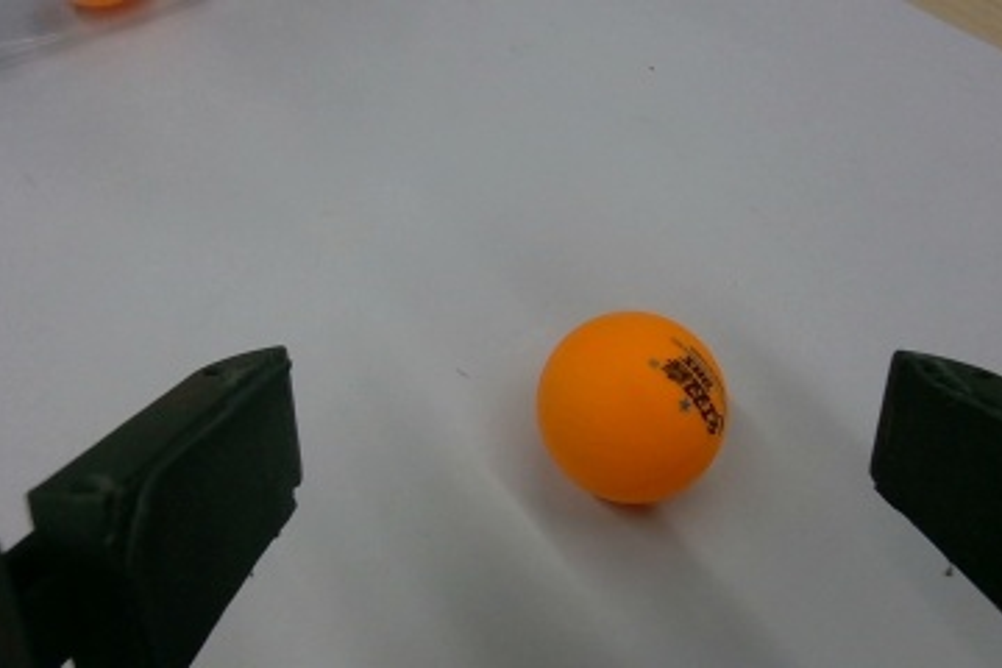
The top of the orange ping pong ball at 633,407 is 3.9 cm above the tabletop.
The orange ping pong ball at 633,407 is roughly 3.7 cm across.
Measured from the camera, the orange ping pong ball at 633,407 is 11.0 cm away.
